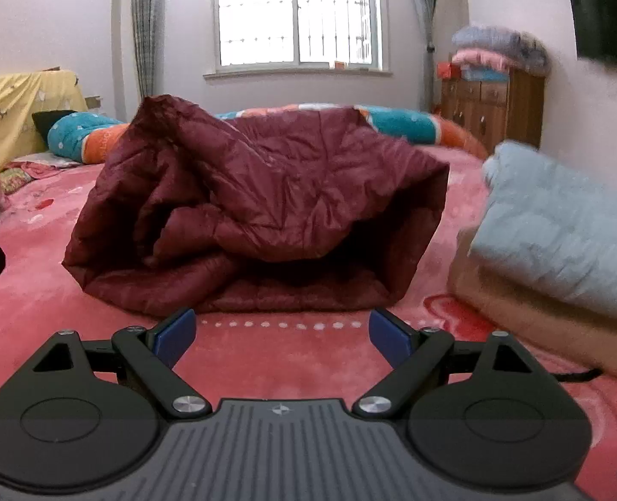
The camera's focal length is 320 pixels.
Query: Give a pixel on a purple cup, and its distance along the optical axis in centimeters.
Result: I don't see the purple cup anywhere in the frame.
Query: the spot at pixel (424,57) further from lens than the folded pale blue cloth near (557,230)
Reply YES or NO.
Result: YES
